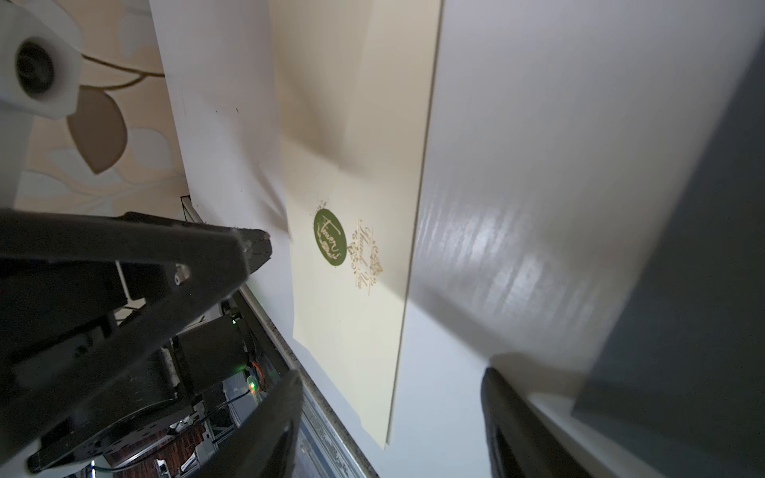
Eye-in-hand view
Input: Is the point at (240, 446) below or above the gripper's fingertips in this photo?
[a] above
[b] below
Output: [b] below
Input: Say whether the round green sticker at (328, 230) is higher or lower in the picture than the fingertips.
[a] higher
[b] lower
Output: [a] higher
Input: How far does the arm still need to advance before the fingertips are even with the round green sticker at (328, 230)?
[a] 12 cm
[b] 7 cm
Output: [b] 7 cm
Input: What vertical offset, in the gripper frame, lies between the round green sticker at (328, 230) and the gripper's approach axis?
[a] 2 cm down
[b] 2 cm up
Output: [b] 2 cm up
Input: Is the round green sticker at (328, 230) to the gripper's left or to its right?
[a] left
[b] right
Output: [a] left
